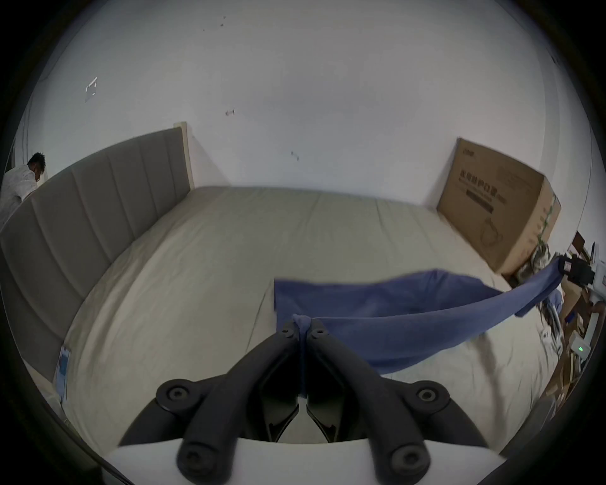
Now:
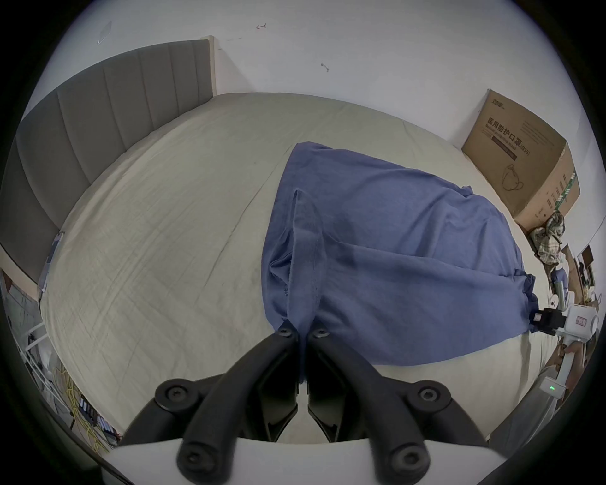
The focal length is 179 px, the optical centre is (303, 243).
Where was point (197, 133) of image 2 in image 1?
[174, 267]
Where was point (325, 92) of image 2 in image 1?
[297, 181]
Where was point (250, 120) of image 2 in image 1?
[222, 248]
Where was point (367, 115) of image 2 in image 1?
[339, 209]
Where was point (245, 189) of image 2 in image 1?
[226, 362]
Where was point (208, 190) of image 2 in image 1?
[197, 360]
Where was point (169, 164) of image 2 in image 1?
[156, 315]
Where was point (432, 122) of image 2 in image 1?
[405, 191]
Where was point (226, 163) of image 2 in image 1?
[206, 326]
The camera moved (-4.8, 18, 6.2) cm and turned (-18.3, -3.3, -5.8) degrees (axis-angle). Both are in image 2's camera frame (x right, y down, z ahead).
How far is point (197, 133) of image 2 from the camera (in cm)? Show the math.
Match in image 1: (174, 267)
Lens distortion: too large to triangulate
Estimated depth ~ 34.7 cm
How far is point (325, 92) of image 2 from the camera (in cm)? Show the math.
Match in image 1: (297, 181)
Lens distortion: too large to triangulate
Estimated depth ~ 68.6 cm
